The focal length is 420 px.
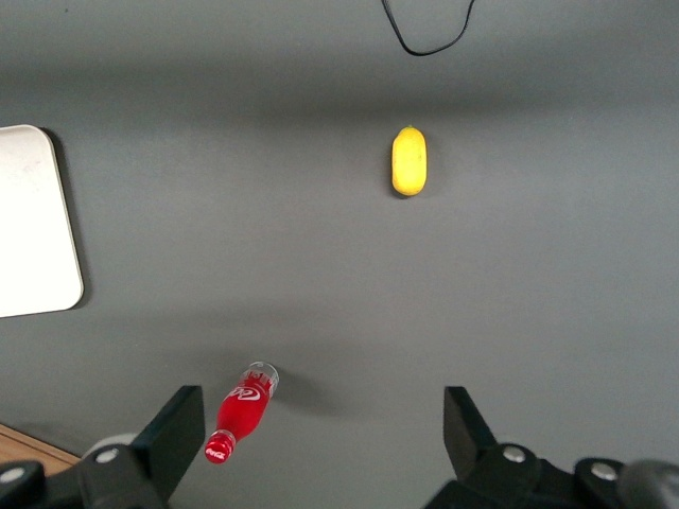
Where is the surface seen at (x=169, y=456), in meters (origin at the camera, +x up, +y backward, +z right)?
(-0.057, -0.117, -0.049)

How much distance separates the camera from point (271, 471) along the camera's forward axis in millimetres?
633

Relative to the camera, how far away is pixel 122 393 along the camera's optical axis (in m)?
0.623

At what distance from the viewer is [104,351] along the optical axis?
2.016 ft

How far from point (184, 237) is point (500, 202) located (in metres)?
0.431

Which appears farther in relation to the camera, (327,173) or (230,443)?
(327,173)

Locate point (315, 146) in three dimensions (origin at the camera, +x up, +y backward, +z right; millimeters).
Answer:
(139, -557, -40)

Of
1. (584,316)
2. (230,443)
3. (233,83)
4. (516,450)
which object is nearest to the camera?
(516,450)

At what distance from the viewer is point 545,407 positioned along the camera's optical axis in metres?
0.608

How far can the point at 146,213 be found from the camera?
1.900ft

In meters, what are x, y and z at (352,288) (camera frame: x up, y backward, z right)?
(-0.052, -0.585, 0.009)

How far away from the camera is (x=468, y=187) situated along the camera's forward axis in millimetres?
558

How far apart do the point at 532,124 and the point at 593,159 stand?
9.3 cm

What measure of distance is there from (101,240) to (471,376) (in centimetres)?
55.6

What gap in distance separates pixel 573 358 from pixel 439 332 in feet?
0.626

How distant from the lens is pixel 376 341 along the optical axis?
596mm

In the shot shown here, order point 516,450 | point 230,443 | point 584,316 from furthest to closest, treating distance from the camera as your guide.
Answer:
point 584,316, point 230,443, point 516,450

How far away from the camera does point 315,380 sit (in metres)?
0.606

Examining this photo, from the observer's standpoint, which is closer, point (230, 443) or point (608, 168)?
point (230, 443)

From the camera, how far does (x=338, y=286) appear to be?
586mm

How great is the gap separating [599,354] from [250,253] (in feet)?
1.663

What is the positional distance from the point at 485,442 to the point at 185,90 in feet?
1.866
